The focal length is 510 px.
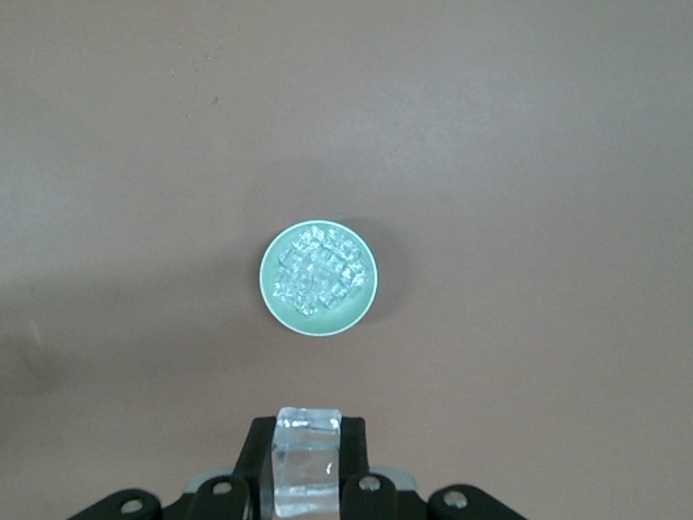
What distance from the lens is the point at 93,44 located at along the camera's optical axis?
1.952 feet

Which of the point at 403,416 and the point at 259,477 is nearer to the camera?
the point at 259,477

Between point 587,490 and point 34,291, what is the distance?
0.769 metres

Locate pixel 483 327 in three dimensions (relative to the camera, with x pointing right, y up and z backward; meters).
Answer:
(0.173, -0.086, -0.638)

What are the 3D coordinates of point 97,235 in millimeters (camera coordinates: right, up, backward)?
(-312, 31, -627)

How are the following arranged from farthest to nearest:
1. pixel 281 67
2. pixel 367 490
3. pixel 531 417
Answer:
pixel 531 417
pixel 281 67
pixel 367 490

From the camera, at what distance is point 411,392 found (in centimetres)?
65.1

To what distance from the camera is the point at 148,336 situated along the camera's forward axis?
64.5cm

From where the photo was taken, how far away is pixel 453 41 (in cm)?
59.1

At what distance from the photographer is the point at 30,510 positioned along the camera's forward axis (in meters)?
0.681

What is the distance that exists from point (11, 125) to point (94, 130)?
10.4 centimetres

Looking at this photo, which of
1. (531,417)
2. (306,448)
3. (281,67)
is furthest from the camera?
(531,417)

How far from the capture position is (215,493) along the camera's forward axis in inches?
4.46

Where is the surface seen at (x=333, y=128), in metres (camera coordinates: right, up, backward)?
(-0.016, 0.158, -0.606)

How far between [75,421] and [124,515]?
66.1 cm

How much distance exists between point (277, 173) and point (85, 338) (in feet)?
1.076

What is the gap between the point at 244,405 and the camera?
65.6cm

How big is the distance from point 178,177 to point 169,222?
0.056m

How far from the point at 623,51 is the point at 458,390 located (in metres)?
0.454

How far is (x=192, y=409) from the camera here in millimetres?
658

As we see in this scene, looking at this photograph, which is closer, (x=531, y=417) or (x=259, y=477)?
(x=259, y=477)

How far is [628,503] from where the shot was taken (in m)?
0.671

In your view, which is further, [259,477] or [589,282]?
[589,282]
